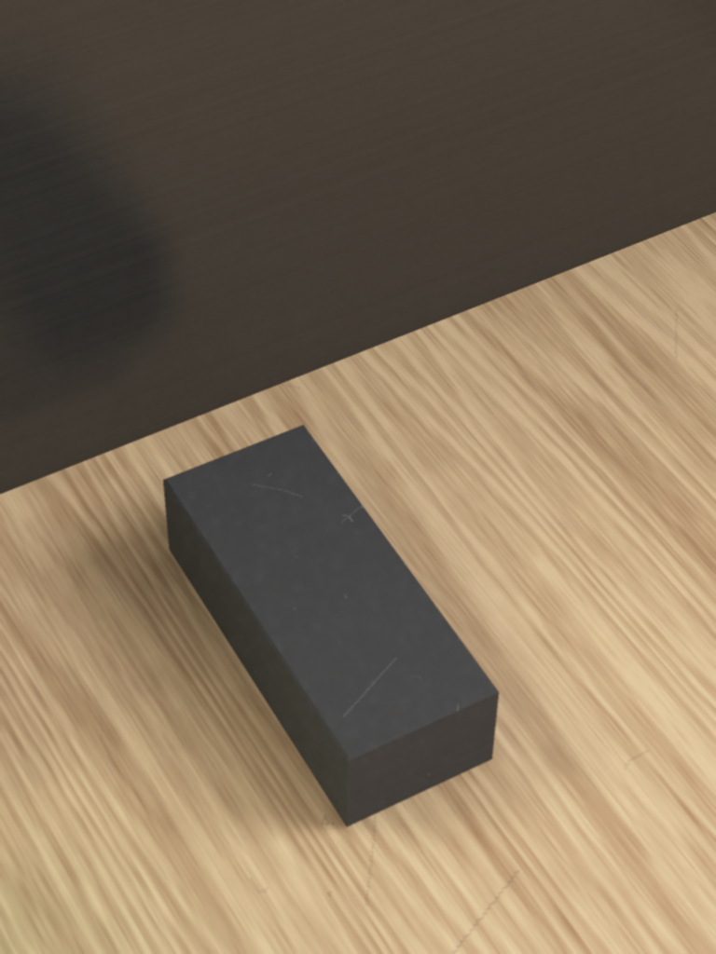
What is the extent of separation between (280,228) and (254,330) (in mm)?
33

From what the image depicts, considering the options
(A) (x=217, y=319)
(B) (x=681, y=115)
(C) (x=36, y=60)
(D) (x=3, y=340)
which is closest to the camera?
(C) (x=36, y=60)

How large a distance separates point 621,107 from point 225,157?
0.122 m

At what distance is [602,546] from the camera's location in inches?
21.01

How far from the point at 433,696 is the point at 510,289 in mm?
165

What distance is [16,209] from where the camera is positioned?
0.481 metres

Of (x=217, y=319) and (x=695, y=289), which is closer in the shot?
(x=217, y=319)

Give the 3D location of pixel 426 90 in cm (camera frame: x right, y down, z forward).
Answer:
(1.7, -9.6, 52.3)

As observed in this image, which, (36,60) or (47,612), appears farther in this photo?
(47,612)

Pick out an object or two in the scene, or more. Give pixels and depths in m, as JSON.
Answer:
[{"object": "block", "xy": [330, 624], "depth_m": 0.481}]

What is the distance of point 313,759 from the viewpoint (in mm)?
481

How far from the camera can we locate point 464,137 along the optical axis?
0.542m

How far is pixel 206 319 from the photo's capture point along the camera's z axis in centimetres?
53.8

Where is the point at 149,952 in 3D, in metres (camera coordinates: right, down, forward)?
(-0.045, 0.103, 0.456)

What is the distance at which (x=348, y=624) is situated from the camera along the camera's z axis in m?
0.481

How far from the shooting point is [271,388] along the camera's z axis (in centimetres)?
57.0

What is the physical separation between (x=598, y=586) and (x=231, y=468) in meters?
0.096

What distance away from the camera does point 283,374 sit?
1.866 feet
